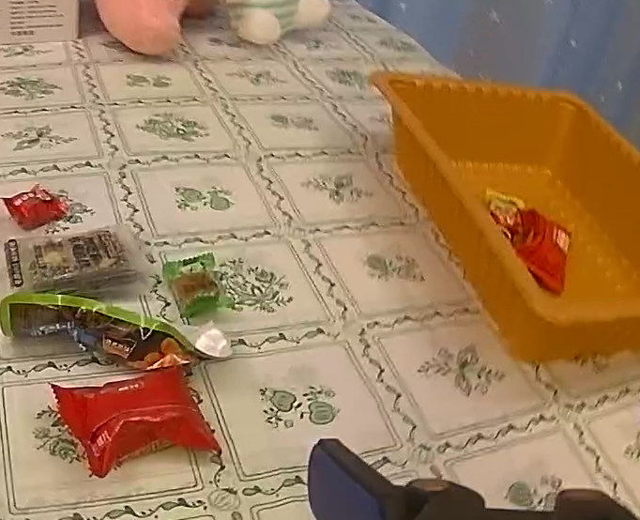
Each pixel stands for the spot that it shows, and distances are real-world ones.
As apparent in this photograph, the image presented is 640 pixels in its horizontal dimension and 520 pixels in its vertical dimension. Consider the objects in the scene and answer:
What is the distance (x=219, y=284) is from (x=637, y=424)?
0.867 ft

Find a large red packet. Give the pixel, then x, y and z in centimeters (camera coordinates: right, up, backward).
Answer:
[134, 422], at (-7.5, -6.8, -27.7)

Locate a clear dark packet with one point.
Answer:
(70, 263)

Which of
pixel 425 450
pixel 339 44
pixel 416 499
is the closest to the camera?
pixel 416 499

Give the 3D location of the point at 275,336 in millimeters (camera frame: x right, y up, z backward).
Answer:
(-23, -41, -374)

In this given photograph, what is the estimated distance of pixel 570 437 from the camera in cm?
36.3

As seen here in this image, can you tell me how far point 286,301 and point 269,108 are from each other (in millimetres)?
229

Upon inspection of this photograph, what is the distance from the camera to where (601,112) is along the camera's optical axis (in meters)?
1.191

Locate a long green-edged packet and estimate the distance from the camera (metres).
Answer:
(101, 331), 0.318 metres

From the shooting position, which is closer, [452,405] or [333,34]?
[452,405]

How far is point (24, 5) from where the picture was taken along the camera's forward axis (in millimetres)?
581

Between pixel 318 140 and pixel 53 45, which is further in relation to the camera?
pixel 53 45

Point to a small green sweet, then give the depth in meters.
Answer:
(195,286), 0.372 meters

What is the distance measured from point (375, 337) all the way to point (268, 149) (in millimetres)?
193

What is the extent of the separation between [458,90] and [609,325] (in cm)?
24.3

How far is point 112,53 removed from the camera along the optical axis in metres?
0.606

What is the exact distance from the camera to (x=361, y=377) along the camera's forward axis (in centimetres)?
36.4

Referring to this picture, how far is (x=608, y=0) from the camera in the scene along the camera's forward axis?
40.91 inches

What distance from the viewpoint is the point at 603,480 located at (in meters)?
0.344

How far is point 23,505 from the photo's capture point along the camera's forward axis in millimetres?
260

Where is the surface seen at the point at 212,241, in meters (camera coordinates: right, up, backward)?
(-0.065, 0.011, -0.425)
